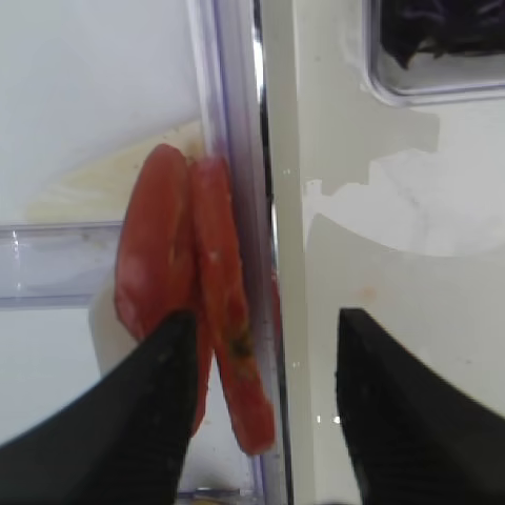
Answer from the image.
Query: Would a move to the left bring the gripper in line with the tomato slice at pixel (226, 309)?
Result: Yes
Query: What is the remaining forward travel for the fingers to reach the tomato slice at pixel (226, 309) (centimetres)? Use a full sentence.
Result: Depth-wise, along the approach, the tomato slice at pixel (226, 309) lies in front of the fingers by 1.6 centimetres.
